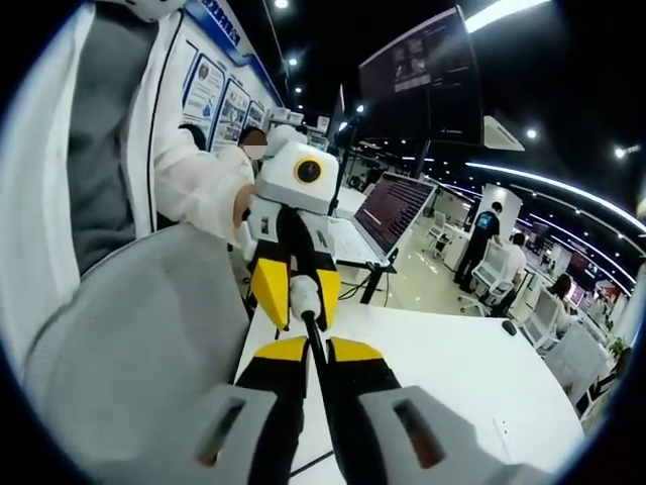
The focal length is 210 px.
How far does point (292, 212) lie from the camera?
214 mm

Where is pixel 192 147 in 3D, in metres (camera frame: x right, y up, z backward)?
(-0.216, 0.160, -0.278)

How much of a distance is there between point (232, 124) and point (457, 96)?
287.6 cm

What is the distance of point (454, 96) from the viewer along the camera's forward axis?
1.036 ft

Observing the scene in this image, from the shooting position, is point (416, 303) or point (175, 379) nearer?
point (175, 379)

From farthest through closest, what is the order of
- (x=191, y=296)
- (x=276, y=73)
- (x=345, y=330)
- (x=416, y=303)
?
(x=276, y=73), (x=416, y=303), (x=345, y=330), (x=191, y=296)

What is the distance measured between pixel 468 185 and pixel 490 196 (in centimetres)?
70.9

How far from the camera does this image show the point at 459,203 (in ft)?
16.054

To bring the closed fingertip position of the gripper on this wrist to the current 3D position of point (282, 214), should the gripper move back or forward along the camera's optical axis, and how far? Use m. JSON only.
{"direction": "forward", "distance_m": 0.078}

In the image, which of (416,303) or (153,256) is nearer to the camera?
(153,256)

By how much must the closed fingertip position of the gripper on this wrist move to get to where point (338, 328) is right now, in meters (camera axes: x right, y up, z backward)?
(0.034, -0.143, -0.361)

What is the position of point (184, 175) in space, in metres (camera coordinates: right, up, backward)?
(-0.205, 0.102, -0.255)

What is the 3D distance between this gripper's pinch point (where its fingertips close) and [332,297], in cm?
3.3

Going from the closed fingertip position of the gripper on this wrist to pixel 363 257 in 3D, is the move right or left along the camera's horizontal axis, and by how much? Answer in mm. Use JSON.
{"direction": "right", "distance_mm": 104}

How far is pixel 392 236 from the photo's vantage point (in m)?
0.555

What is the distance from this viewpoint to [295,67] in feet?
8.889

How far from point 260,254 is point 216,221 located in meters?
0.160

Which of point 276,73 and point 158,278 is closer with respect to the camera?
point 158,278

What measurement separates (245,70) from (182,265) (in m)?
2.985

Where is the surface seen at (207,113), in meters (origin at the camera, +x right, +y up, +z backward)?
(-1.223, 1.381, -1.705)

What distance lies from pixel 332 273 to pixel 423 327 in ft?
1.801

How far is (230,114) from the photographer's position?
2.194 meters

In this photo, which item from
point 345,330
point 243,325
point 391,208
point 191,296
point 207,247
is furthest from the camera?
point 391,208

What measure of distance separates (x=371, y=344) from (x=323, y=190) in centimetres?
40.5

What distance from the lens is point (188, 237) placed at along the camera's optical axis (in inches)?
10.61

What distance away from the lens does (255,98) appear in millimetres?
2685

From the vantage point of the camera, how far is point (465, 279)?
9.383ft
